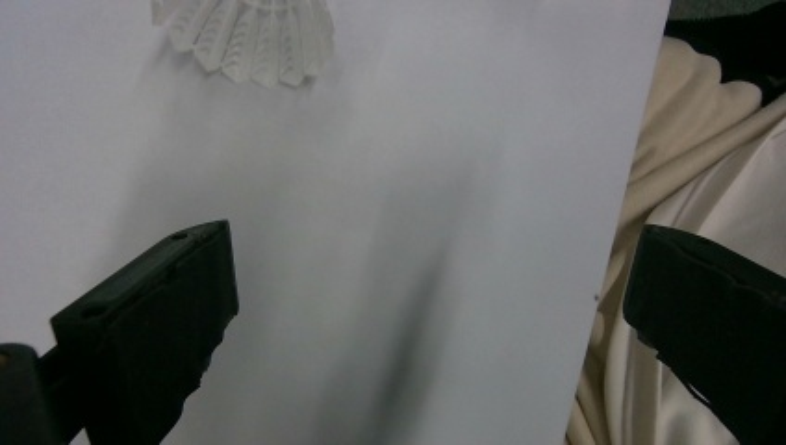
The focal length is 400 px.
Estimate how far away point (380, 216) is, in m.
0.170
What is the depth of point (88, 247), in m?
0.157
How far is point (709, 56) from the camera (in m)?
0.258
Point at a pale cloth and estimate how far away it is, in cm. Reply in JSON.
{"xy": [709, 121], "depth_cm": 24.0}
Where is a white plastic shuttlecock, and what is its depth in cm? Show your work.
Location: (258, 39)
Edge pixels: (173, 43), (330, 43)
Size in the image = 330 - 173 = 157 px
Actual size ~ 6.6 cm
Depth = focal length * actual size / size in the image = 400 * 6.6 / 157 = 16.8 cm
